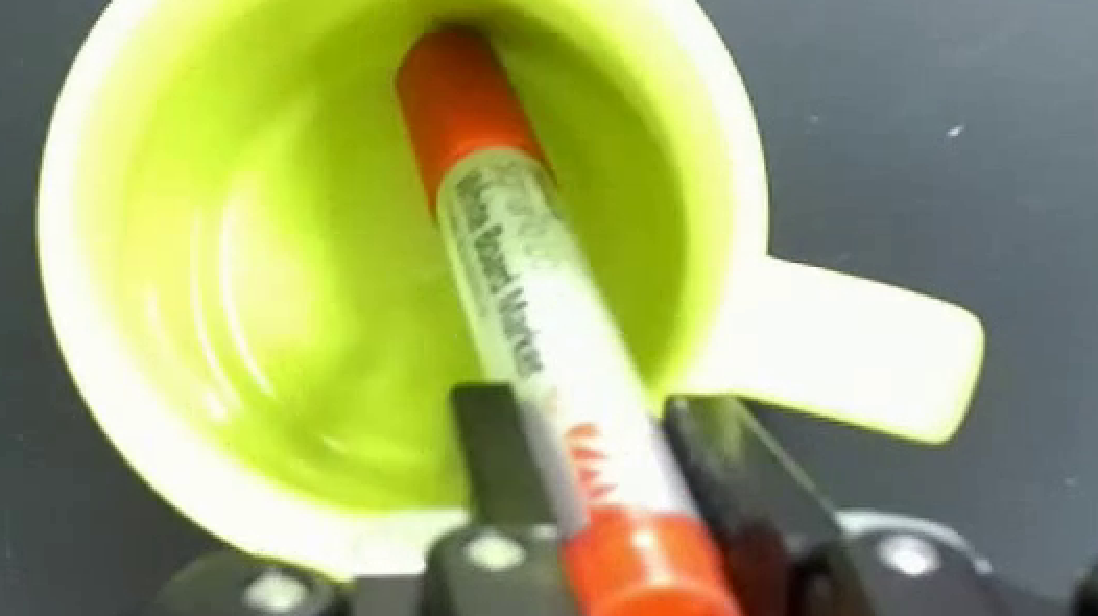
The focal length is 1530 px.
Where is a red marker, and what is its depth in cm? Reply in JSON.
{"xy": [643, 564], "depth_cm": 13.5}
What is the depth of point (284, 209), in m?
0.24
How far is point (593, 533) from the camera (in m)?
0.14
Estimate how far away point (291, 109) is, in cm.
23.7
